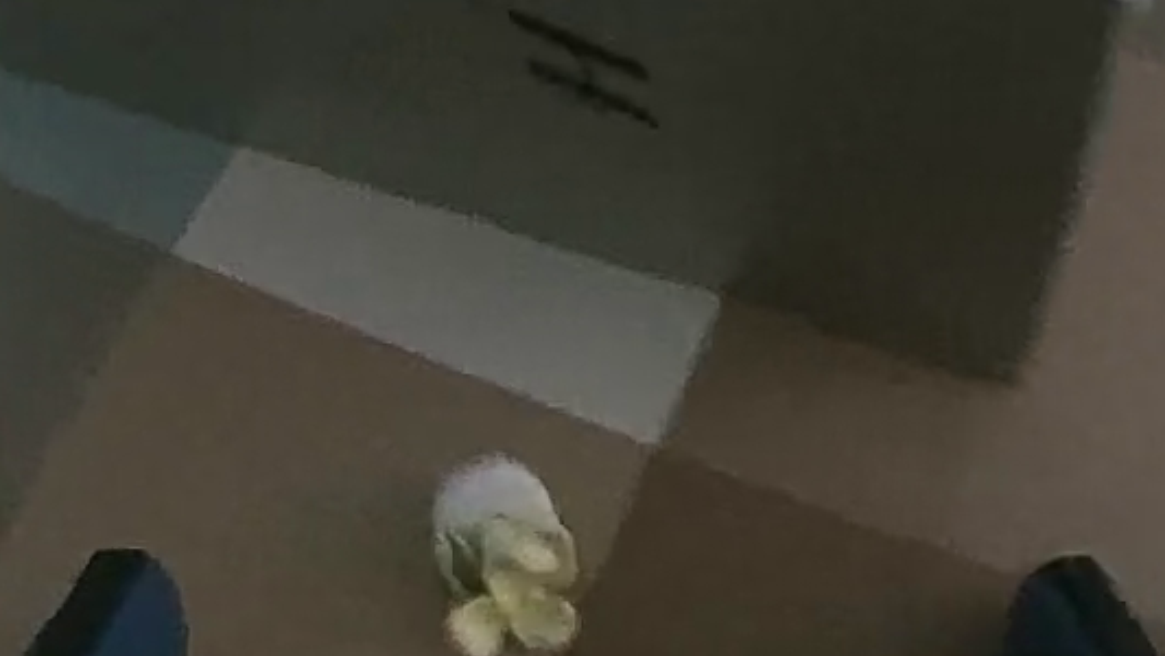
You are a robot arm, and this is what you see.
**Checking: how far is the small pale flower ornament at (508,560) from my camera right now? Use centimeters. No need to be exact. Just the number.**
13

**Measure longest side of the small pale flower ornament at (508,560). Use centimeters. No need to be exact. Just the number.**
2

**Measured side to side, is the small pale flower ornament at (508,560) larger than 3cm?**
no

